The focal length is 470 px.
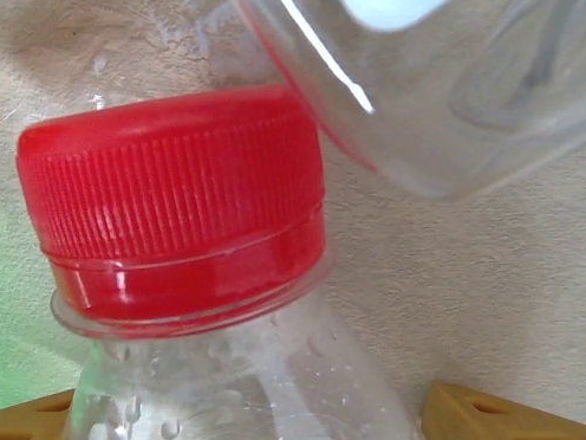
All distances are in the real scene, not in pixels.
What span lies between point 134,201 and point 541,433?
6.9 cm

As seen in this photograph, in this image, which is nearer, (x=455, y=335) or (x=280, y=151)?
(x=280, y=151)

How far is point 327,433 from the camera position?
0.061 meters

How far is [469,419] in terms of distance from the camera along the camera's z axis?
2.96 inches

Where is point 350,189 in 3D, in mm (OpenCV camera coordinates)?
(9, -5, 77)

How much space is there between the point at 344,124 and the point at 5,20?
5.5 centimetres

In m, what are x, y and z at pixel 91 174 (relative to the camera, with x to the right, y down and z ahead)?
(-0.024, -0.005, 0.053)

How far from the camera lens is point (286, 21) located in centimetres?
6.6

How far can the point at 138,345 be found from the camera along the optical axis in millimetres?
61

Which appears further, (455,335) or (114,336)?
(455,335)

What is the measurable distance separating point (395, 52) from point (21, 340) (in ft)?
0.305

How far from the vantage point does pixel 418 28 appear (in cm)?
6.5

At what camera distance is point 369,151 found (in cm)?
7.3

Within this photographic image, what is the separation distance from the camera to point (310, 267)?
6.6 cm

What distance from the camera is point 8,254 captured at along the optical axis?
8.8 centimetres

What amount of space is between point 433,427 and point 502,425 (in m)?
0.018

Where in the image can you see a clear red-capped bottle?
(177, 217)
